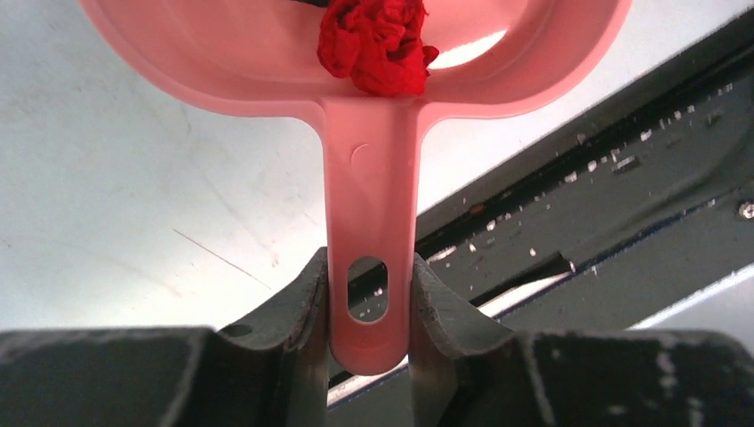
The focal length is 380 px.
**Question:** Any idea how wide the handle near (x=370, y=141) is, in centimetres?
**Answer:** 2.5 cm

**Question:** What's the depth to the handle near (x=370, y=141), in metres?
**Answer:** 0.103 m

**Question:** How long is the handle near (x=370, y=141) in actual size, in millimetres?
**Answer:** 84 mm

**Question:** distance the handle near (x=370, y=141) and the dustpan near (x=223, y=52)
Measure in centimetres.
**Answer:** 5.5 cm

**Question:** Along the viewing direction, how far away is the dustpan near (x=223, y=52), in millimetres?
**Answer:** 115 mm

